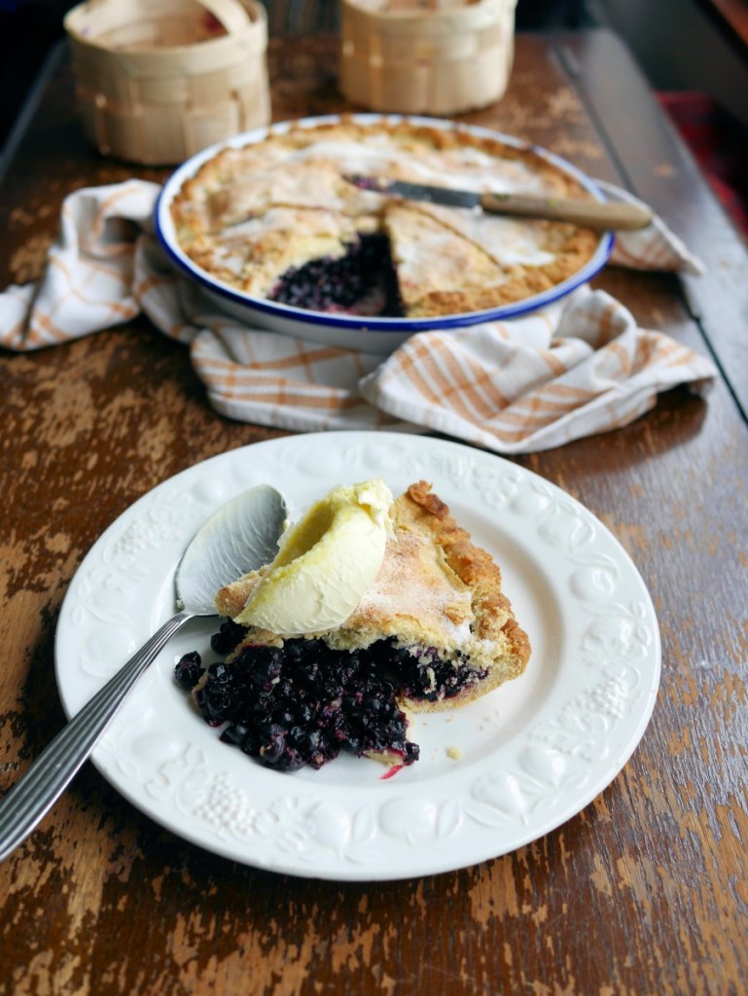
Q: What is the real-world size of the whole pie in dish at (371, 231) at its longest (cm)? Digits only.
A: 25.2
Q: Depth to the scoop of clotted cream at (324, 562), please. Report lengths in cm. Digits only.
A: 58.1
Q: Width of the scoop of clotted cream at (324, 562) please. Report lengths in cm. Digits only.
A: 3.9
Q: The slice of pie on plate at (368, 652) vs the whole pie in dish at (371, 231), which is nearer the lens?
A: slice of pie on plate
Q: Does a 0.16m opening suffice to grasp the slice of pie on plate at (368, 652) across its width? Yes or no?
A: Yes
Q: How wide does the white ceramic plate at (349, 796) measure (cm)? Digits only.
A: 23.4
